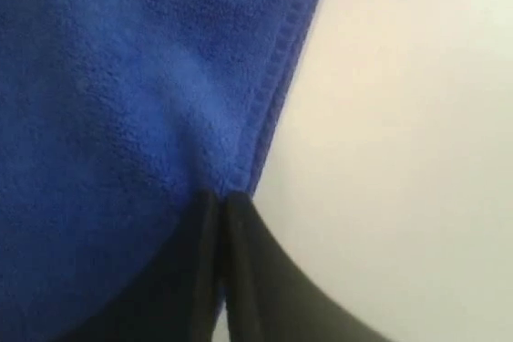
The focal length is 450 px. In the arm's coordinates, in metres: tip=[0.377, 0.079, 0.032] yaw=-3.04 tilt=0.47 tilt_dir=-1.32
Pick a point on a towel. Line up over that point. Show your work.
Towel: pixel (95, 90)
Where the gripper would land: (223, 214)
Error right in the image ≈ -0.040 m
Error up in the image ≈ 0.039 m
Image right, in the arm's axes = (cos(yaw), sin(yaw)) = (cos(-3.04), sin(-3.04)) = (-0.995, -0.101)
Image up, in the arm's axes = (-sin(yaw), cos(yaw)) = (0.101, -0.995)
Move = error right * image right + error up * image up = -0.040 * (-0.995, -0.101) + 0.039 * (0.101, -0.995) = (0.044, -0.035) m
Target = tip + move = (0.377, 0.079) + (0.044, -0.035) = (0.421, 0.044) m
Length of the move = sqrt(0.044^2 + (-0.035)^2) = 0.056 m
Lined up before the move (within 0.02 m)? 0.056 >= 0.02, so no
